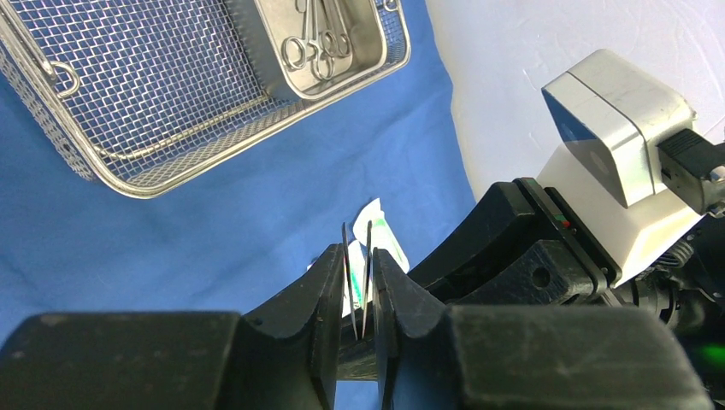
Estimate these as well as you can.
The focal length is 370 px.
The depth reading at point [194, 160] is 247 millimetres.
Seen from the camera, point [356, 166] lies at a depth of 449 millimetres.
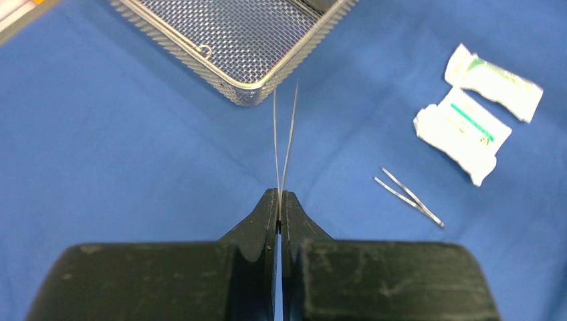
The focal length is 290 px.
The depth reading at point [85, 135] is 328 millimetres.
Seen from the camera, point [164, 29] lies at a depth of 294 millimetres.
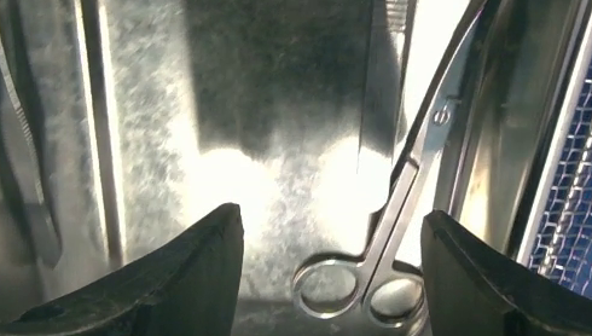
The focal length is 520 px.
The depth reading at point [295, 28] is 152 millimetres.
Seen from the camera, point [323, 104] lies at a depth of 164 millimetres.
